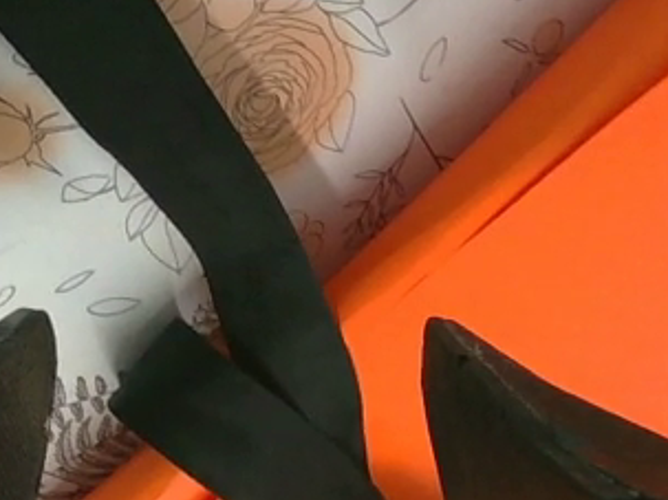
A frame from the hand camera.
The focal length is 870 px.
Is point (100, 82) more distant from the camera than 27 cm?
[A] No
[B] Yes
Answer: A
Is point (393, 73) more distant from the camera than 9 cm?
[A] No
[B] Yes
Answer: B
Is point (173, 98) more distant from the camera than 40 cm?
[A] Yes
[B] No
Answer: B
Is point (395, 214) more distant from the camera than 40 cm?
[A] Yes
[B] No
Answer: B
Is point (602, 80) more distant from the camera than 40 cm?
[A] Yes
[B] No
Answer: B
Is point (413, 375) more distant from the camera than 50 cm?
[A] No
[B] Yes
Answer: A
